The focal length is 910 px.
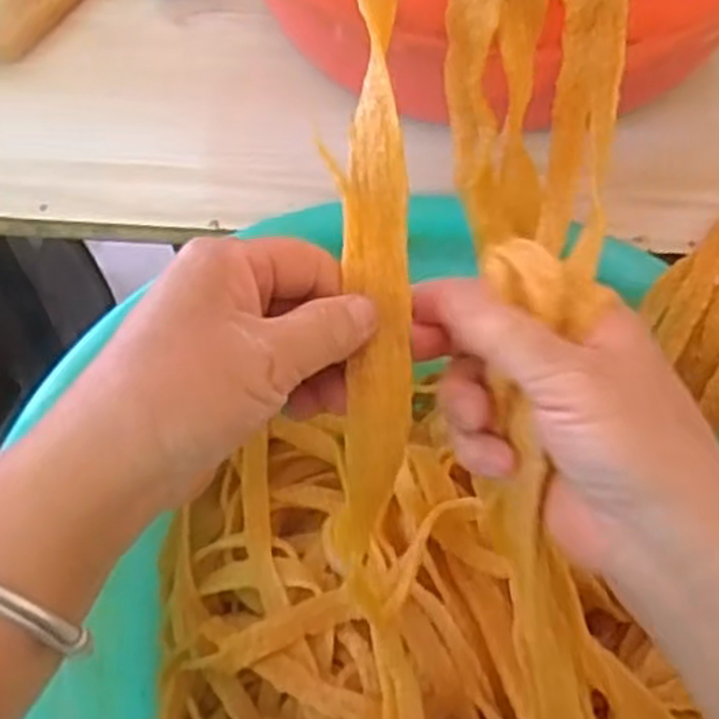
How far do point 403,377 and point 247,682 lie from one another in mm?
255

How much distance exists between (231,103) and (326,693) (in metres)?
0.377

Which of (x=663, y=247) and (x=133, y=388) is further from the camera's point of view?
(x=663, y=247)

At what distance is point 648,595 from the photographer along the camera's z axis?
12.29 inches

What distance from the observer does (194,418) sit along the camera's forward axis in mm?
280

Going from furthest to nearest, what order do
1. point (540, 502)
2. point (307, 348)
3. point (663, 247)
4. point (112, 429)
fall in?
1. point (663, 247)
2. point (540, 502)
3. point (307, 348)
4. point (112, 429)

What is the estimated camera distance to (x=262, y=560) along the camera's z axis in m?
0.505

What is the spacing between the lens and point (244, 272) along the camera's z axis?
309 millimetres

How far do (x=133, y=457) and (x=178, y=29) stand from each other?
0.440m

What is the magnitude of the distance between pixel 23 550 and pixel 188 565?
27.3 centimetres

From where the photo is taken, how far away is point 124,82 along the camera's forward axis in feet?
1.972

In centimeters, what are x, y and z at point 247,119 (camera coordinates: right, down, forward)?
(-7.6, -16.3, 60.9)

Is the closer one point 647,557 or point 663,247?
point 647,557

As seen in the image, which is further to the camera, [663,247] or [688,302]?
[663,247]

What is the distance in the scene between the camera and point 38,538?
26.8cm

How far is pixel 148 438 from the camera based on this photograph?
27.3 centimetres

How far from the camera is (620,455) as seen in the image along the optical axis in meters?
0.297

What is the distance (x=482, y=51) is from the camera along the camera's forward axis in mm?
389

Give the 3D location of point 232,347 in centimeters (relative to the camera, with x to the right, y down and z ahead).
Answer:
(-3.9, -0.4, 28.2)

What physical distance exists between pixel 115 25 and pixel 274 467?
321 mm

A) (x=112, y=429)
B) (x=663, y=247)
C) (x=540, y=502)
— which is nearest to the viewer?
(x=112, y=429)

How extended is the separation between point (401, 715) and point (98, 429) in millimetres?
245

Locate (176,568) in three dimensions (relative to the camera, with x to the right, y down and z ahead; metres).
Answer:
(-0.105, 0.120, 0.536)
